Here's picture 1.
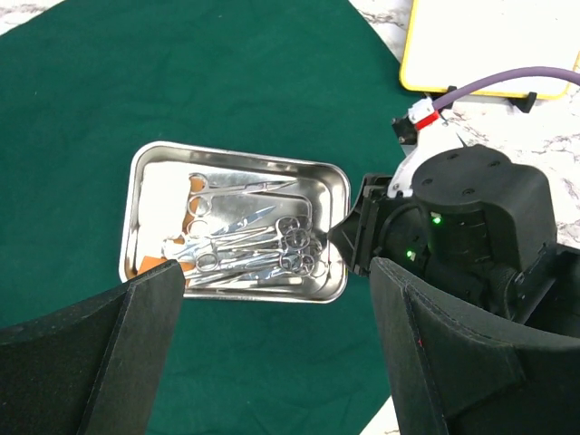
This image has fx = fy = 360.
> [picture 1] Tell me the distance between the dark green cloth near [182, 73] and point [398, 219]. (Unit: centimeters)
The distance is about 30.9 cm.
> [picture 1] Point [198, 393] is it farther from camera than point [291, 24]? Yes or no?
No
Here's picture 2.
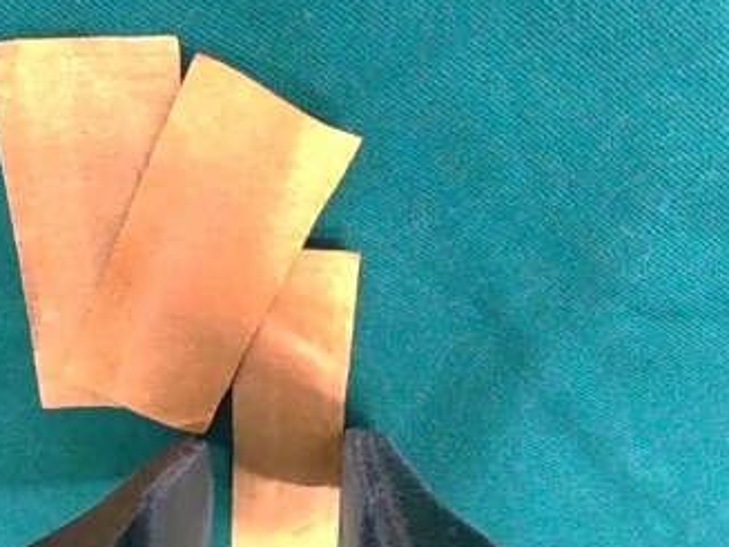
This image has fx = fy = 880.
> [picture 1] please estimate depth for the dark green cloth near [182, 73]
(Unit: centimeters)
I'd estimate 42.7 cm.
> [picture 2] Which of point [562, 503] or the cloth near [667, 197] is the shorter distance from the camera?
It's the cloth near [667, 197].
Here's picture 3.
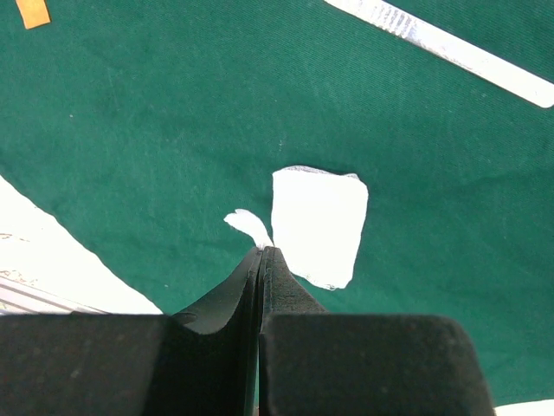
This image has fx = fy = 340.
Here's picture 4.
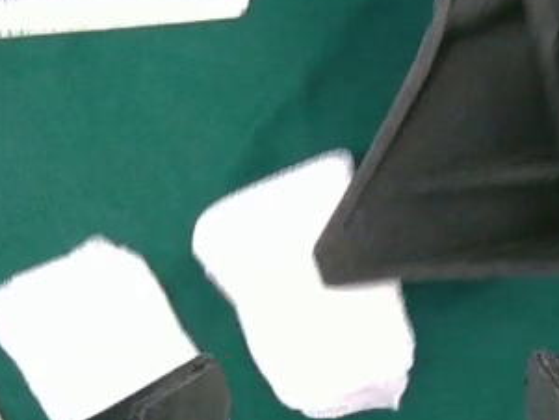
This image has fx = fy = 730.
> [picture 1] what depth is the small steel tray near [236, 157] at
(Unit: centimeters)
Close to 42.4 cm.
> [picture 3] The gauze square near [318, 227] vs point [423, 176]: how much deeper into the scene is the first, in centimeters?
Looks like 2.7 cm.
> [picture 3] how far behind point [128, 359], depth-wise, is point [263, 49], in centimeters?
The gap is 12.7 cm.
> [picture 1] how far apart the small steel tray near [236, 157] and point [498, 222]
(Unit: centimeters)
About 30.1 cm, straight-line.
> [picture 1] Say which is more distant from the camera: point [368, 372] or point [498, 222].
Point [368, 372] is farther.
